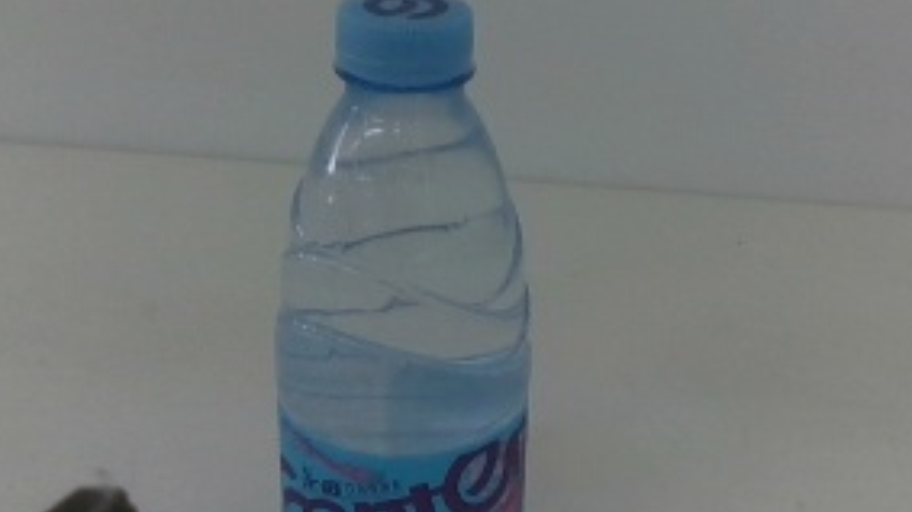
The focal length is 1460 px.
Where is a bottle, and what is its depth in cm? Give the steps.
Pixel: (404, 291)
Edges: (278, 313), (526, 313)
Size in the image = 526 - 278 = 248 px
True size ~ 6.0 cm
Depth = focal length * true size / size in the image = 1460 * 6.0 / 248 = 35.3 cm
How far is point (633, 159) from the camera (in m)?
0.651
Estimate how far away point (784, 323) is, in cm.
54.7
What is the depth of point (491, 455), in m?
0.362
